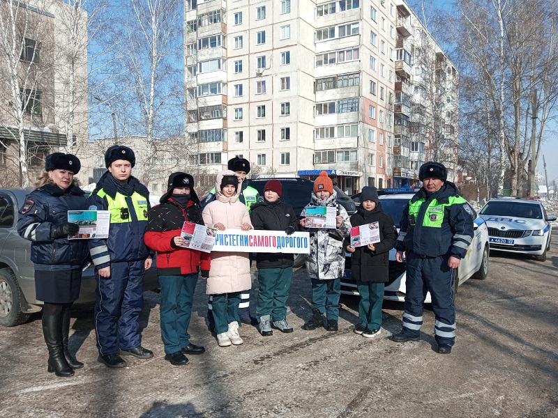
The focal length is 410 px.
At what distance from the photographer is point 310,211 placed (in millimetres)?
4930

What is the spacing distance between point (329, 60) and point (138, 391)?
137 ft

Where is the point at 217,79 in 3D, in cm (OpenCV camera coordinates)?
(-645, -1351, 4328)

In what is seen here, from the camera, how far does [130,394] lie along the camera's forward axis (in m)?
3.43

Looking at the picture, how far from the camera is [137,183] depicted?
4.18 metres

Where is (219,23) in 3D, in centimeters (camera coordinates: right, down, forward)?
(-617, -1924, 4291)

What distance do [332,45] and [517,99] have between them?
75.9 feet

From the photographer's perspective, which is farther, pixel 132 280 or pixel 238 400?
pixel 132 280

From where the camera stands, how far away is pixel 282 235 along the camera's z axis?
4828mm

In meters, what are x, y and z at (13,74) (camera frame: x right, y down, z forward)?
(-8.88, -4.49, 13.87)

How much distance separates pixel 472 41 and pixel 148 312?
79.0 feet

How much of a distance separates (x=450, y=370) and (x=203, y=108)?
4416cm

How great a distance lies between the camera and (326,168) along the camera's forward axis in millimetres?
41375

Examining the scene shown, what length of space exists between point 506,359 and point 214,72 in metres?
43.1

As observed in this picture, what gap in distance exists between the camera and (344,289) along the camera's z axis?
6.13m

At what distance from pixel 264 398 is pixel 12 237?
11.8 ft

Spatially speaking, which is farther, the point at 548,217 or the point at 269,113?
the point at 269,113

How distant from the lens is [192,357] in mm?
4262

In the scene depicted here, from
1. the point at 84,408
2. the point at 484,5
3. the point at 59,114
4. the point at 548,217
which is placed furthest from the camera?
the point at 484,5

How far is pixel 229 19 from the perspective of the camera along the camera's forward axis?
43.2m

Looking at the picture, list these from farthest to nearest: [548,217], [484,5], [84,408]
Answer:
[484,5] → [548,217] → [84,408]

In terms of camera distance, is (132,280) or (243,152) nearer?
(132,280)

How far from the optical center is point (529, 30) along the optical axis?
21.3m
